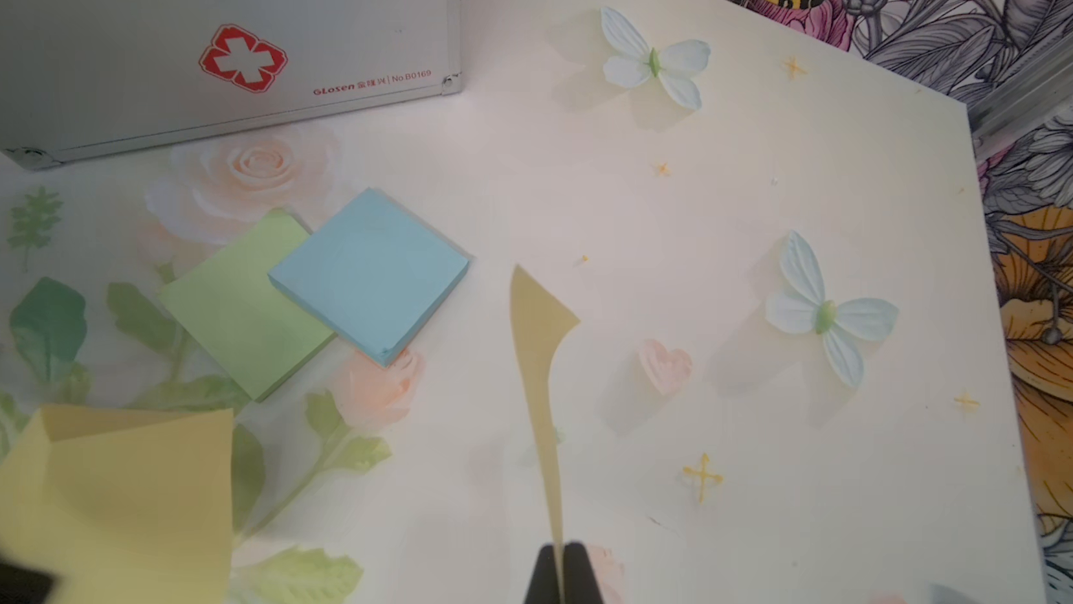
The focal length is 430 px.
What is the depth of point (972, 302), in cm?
37.2
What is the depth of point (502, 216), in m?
0.297
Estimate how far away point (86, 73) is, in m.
0.221
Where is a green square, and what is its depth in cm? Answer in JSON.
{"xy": [255, 330], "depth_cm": 23.7}
